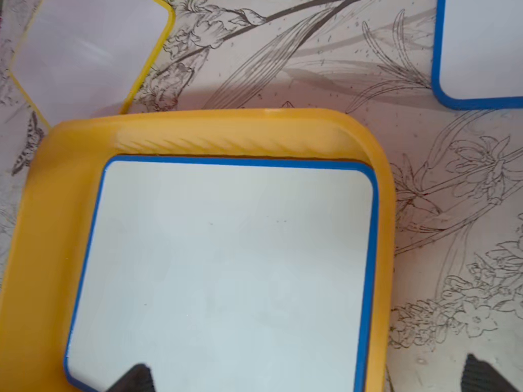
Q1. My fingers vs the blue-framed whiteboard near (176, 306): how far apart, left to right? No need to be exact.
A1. Estimate: 0.12 meters to the left.

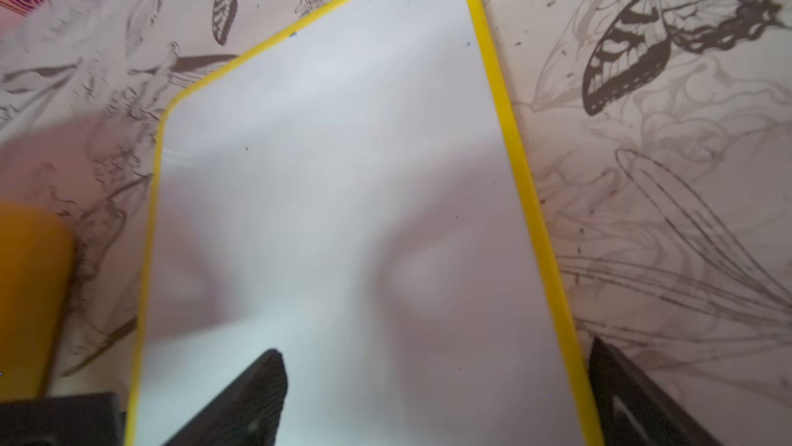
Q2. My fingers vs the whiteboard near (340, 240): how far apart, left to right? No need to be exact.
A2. Estimate: 0.04 meters to the left.

